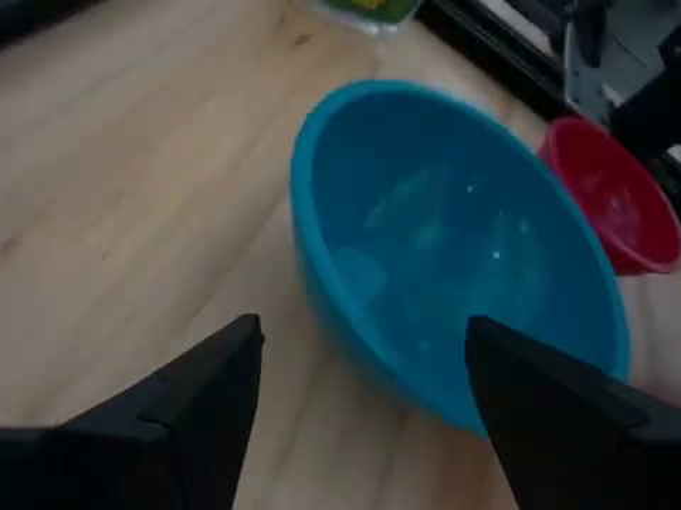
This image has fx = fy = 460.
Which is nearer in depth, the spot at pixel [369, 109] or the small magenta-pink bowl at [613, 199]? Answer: the spot at pixel [369, 109]
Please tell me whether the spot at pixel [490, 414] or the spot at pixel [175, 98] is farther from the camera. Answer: the spot at pixel [175, 98]
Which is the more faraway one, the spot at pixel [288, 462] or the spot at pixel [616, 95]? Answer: the spot at pixel [616, 95]
